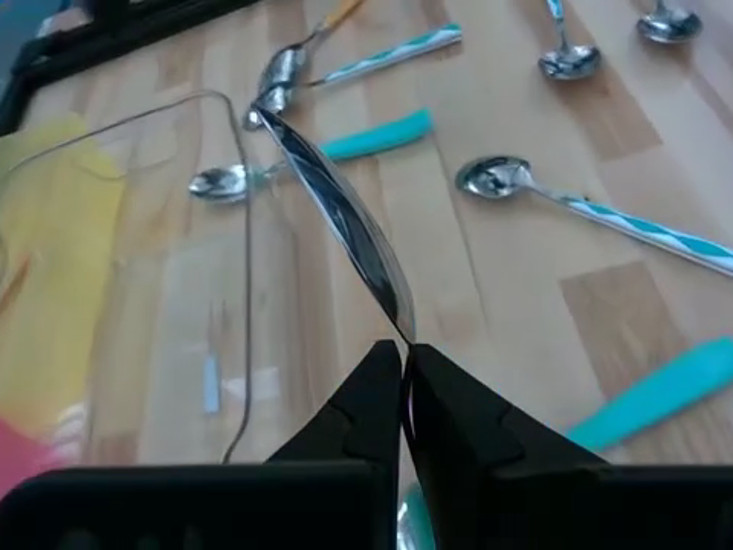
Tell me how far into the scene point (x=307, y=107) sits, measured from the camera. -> about 41.9 cm
